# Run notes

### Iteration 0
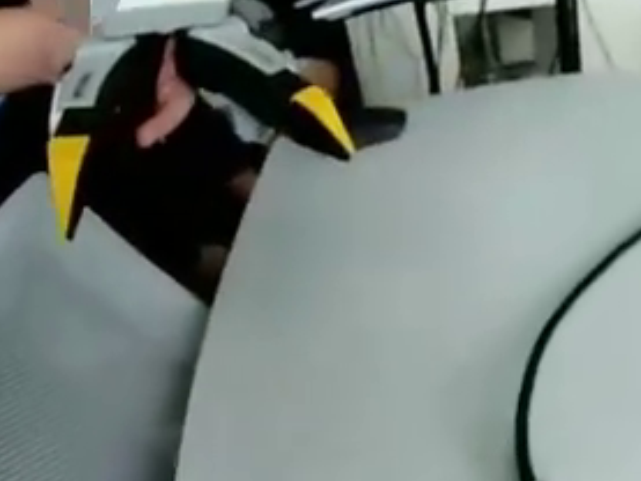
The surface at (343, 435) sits 23 centimetres from the camera.

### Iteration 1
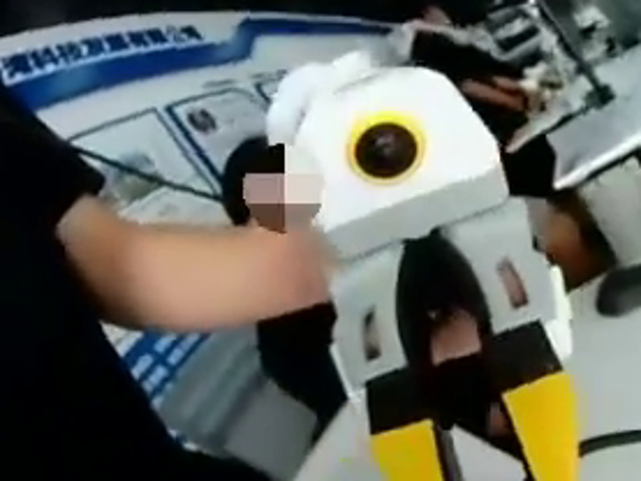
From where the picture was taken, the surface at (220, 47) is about 234 centimetres away.
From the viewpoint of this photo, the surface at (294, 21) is 297 centimetres away.
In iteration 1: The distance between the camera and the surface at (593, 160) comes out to 54 centimetres.
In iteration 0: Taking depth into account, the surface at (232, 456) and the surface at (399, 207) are 22 centimetres apart.
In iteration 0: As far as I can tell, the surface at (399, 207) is 38 centimetres from the camera.
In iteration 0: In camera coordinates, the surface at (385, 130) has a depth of 49 centimetres.
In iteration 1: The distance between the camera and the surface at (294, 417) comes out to 158 centimetres.
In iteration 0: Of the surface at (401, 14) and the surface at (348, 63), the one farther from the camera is the surface at (348, 63).
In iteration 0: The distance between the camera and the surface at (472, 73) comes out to 237 centimetres.
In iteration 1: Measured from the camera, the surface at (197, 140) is 196 centimetres away.
